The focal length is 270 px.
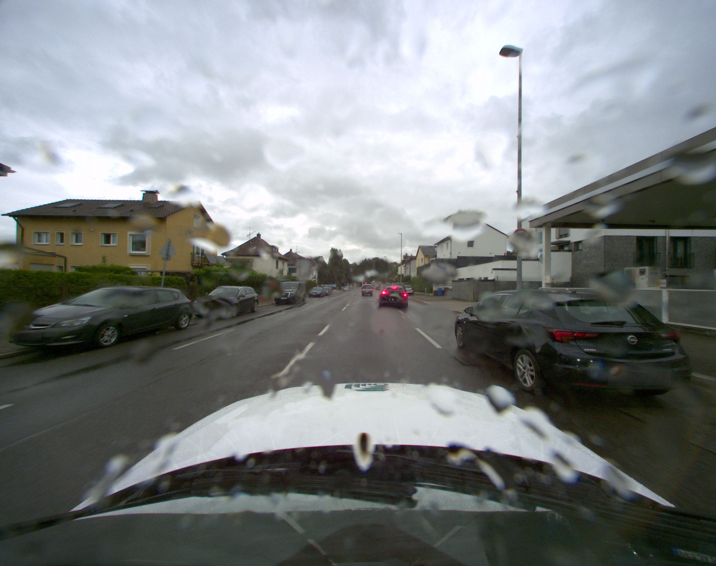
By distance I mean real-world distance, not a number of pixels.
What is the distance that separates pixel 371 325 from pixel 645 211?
1309 centimetres

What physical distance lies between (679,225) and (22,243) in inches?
1801

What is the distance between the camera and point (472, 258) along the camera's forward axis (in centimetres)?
3554

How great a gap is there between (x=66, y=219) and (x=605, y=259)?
139 feet

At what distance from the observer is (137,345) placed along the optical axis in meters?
7.08

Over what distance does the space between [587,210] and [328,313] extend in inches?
518

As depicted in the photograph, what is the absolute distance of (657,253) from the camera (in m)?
18.9

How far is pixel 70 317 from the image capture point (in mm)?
6301

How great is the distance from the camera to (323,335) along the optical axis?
821 cm

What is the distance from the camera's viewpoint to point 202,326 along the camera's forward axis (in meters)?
10.1

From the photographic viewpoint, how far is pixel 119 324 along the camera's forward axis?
7030mm

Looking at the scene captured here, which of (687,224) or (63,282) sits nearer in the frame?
(63,282)

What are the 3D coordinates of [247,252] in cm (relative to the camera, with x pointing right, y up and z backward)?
(-1958, 482, -4553)

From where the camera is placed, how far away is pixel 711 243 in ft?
61.8

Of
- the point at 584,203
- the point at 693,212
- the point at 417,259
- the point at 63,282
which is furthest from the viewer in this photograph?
the point at 417,259

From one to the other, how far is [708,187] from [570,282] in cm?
1436

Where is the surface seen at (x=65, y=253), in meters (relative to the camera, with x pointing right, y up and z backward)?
(-24.80, 2.31, -22.35)

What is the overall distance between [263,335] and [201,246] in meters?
24.9

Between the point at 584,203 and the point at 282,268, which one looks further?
the point at 282,268

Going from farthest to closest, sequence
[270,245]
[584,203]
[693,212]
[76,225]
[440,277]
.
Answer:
[270,245] → [440,277] → [76,225] → [693,212] → [584,203]

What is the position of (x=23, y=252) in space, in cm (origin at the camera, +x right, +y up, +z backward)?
(-2845, 239, -2246)

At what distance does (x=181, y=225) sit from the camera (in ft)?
79.0

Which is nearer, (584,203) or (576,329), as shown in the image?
(576,329)
